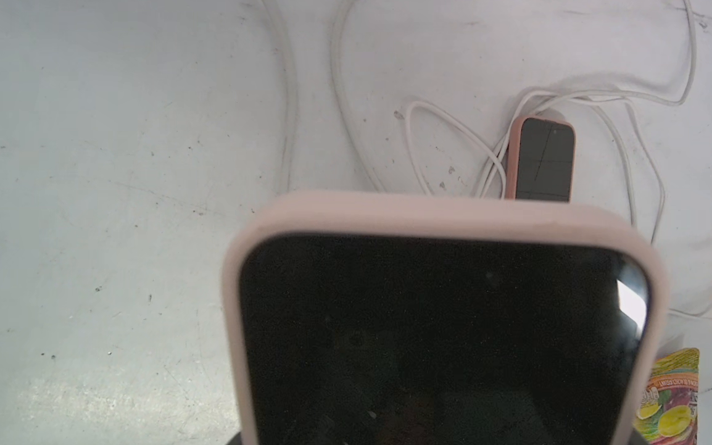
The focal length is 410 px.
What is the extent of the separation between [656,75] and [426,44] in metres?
0.27

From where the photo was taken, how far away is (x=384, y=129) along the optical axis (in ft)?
0.94

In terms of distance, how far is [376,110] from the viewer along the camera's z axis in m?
0.28

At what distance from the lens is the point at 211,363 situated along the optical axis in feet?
0.88

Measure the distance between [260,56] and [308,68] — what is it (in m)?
0.03

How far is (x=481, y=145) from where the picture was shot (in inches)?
12.24

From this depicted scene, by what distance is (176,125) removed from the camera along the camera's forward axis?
0.24m

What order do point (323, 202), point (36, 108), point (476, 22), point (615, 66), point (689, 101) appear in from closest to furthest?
1. point (323, 202)
2. point (36, 108)
3. point (476, 22)
4. point (615, 66)
5. point (689, 101)

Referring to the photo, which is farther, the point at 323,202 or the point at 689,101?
the point at 689,101

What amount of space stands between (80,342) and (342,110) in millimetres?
189

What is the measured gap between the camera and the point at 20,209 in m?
0.23

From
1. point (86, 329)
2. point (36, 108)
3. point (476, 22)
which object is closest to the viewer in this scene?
point (36, 108)

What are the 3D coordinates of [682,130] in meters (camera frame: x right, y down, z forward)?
(0.356, -0.094, 0.406)

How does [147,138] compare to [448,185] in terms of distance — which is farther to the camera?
[448,185]

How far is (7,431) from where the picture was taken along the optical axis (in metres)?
0.24

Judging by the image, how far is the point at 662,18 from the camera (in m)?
0.37

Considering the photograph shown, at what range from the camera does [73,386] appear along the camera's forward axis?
244mm

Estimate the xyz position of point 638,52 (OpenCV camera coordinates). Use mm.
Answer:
(277, -156, 367)

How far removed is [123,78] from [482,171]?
238 mm

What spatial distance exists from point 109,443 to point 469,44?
0.33 meters

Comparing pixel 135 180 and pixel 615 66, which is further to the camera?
pixel 615 66

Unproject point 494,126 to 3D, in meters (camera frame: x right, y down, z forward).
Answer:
(0.113, -0.073, 0.318)

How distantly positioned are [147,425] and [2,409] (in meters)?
0.07
